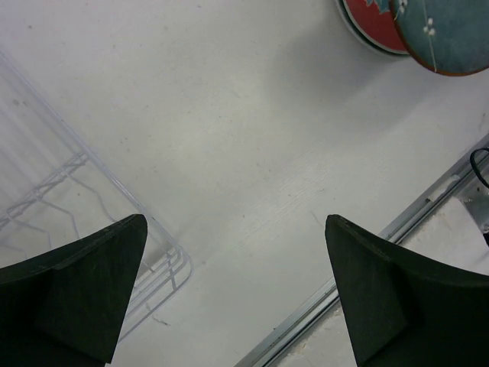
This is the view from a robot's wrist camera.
### Estimate how much forward motion is left before the fingertips come level with the teal-blue plate at pixel x=451, y=34. (Unit: cm) Tell me briefly.
Close to 23.1 centimeters.

### fingers to the red-rimmed plate at pixel x=374, y=23 how far
(Unit: cm) Answer in a sentence.
That's about 43.9 centimeters.

### From the wrist camera, does the teal-blue plate at pixel x=451, y=34 show up left or right of the gripper? Tell me briefly.
Should be right.

